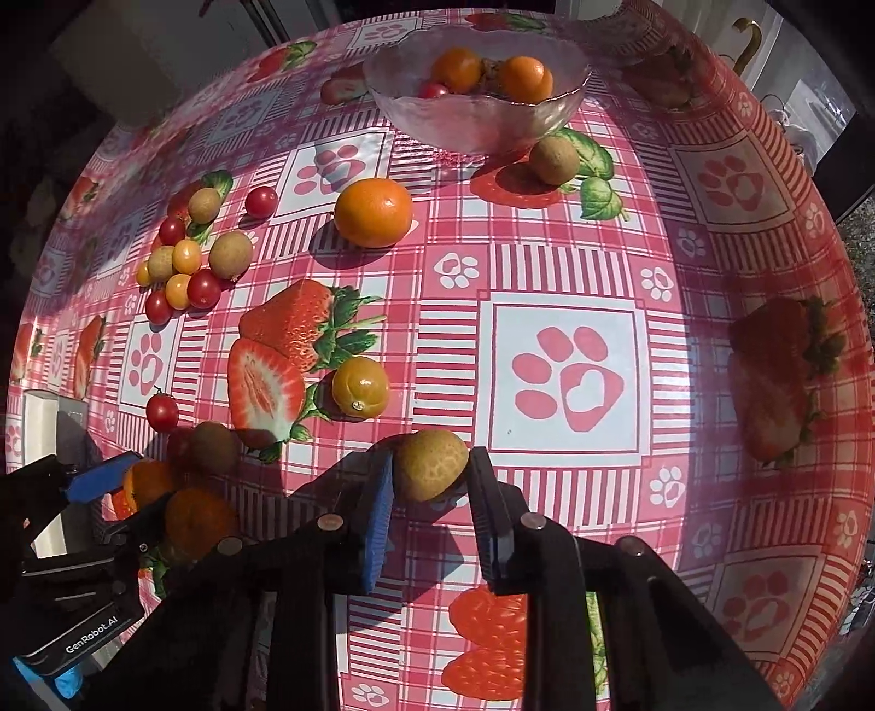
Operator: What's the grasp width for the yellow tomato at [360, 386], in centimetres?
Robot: The yellow tomato at [360, 386]: about 2.3 cm.
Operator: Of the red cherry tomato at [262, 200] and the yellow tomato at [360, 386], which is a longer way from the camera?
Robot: The red cherry tomato is the more distant one.
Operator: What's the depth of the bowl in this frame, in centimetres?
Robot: That's 12.4 cm.
